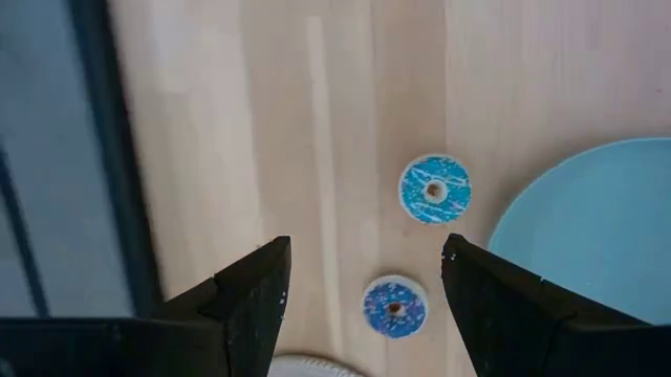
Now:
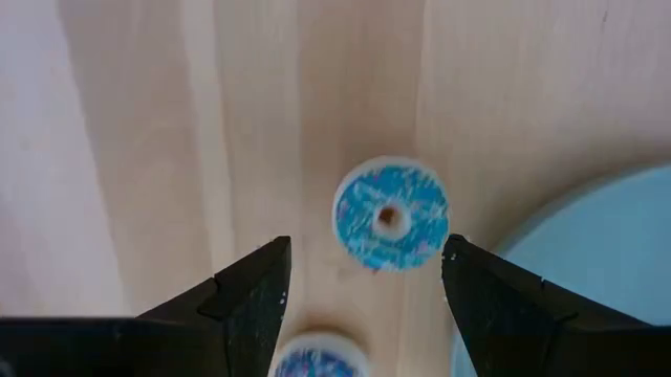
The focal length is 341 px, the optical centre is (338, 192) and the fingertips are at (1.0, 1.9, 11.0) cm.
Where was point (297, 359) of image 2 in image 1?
[378, 290]
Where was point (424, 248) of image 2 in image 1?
[456, 206]
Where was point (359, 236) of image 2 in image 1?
[415, 200]
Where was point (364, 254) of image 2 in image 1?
[419, 212]
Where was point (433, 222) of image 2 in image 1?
[460, 189]
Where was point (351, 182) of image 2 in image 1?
[409, 168]
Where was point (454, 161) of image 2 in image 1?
[472, 151]
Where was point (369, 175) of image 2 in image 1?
[420, 163]
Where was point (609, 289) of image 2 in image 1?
[586, 235]
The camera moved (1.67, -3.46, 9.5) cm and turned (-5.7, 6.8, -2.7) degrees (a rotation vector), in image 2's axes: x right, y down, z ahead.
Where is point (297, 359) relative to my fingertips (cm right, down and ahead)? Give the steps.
Match in image 1: (378, 290)
Lens distortion: small
Corrected for the turn = (378, 290) rotated by (5.7, -6.8, 2.7) degrees = (333, 254)
Disparity in y = 254 - 359 = -105 px
Pixels from centre = 254 - 192 = 62 px
Depth = (focal length × move down - pixels from centre × move ahead) / disparity = (341 × (-3.46) - 62 × 9.5) / (-105) = (-1179.86 - 589) / (-105) = -1768.86 / (-105) = 16.8 cm
Right of the camera = (x - centre x) × depth / focal length = (297 - 338) × 16.8 / 341 = -2.0 cm
Down from the camera = (y - centre y) × depth / focal length = (359 - 192) × 16.8 / 341 = 8.2 cm
From the fingertips = (right, down, depth) - fingertips = (-2.0, 8.2, 16.8) - (1.0, 1.9, 11.0) = (-3.0, 6.3, 5.8) cm
Is that point where the fingertips would close? no
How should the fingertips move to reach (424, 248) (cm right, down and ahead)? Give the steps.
Match in image 1: (456, 206)
Lens distortion: small
Corrected for the turn = (456, 206) rotated by (5.7, -6.8, 2.7) degrees = (412, 177)
Disparity in y = 177 - 248 = -71 px
Pixels from centre = 177 - 192 = -15 px
Depth = (focal length × move down - pixels from centre × move ahead) / disparity = (341 × (-3.46) - (-15) × 9.5) / (-71) = (-1179.86 - (-142.5)) / (-71) = -1037.36 / (-71) = 14.6 cm
Right of the camera = (x - centre x) × depth / focal length = (424 - 338) × 14.6 / 341 = 3.7 cm
Down from the camera = (y - centre y) × depth / focal length = (248 - 192) × 14.6 / 341 = 2.4 cm
From the fingertips = (right, down, depth) - fingertips = (3.7, 2.4, 14.6) - (1.0, 1.9, 11.0) = (2.7, 0.5, 3.6) cm
Is that point where the fingertips would close? no
